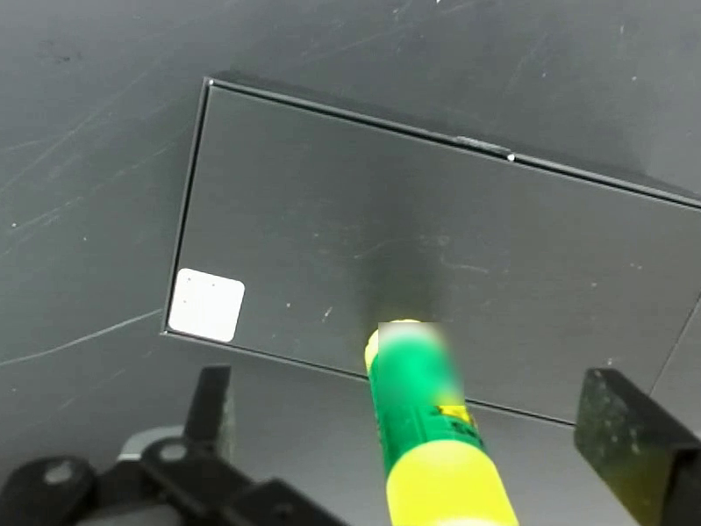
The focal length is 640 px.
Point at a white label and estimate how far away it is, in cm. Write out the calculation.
Pixel: (205, 306)
Edge pixels: (172, 297), (239, 312)
Size in the image = √((239 - 172)² + (312 - 297)²) = 69 px
True size ≈ 2.7 cm
Distance from the camera = focal length · true size / size in the image = 640 · 2.7 / 69 = 25.0 cm
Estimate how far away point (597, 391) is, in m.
0.152
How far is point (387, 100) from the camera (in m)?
0.292
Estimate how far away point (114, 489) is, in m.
0.113
